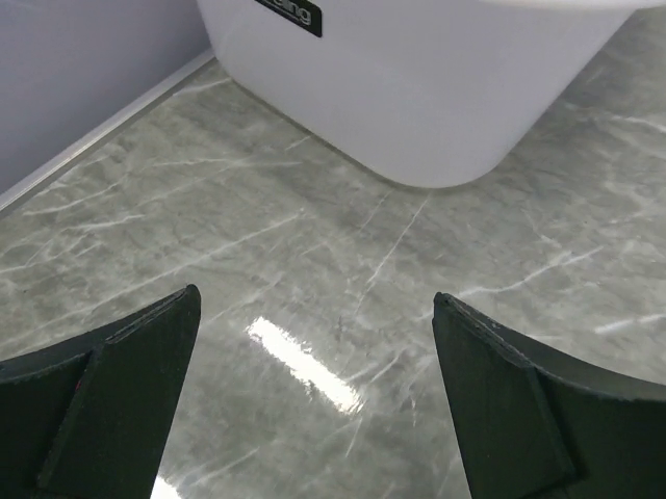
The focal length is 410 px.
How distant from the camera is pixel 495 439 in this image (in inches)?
3.64

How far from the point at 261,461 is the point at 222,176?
0.17m

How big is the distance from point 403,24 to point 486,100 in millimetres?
50

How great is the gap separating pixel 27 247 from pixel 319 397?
0.19 m

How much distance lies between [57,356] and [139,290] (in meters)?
0.15

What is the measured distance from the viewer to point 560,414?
6.6 centimetres

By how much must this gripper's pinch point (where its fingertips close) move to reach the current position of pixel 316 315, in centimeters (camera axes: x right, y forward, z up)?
(-0.2, 7.4, -1.7)

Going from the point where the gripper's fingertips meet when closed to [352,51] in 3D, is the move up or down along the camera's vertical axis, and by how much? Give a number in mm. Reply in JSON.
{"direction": "up", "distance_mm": 108}

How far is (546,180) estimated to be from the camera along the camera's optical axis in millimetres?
273

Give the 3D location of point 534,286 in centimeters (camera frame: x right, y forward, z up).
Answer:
(11.9, 23.9, -2.0)

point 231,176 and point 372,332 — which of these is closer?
point 372,332

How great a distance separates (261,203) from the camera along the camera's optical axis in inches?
9.92

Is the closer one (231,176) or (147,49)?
(231,176)

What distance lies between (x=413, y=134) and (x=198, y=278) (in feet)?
0.46

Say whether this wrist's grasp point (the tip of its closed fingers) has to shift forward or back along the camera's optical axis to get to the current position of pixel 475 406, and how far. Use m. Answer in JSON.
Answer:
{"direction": "back", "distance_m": 0.043}

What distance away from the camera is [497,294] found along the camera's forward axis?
235 millimetres

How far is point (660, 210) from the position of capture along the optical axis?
0.27m

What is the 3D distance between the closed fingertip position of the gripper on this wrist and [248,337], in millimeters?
82

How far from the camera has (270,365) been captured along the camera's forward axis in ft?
0.69

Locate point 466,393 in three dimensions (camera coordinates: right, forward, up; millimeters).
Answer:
(38, 113, -39)

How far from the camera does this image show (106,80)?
0.953 feet

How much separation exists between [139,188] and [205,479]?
0.17m

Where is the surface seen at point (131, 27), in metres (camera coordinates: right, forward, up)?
(-0.140, 0.283, 0.158)

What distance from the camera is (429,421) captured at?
0.666 ft

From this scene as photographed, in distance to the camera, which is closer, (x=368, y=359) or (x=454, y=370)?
(x=454, y=370)

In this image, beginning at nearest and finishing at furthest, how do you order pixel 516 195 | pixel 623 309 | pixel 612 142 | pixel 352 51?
pixel 352 51 → pixel 623 309 → pixel 516 195 → pixel 612 142

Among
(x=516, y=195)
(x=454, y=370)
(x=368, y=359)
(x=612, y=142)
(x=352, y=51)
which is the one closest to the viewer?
(x=454, y=370)
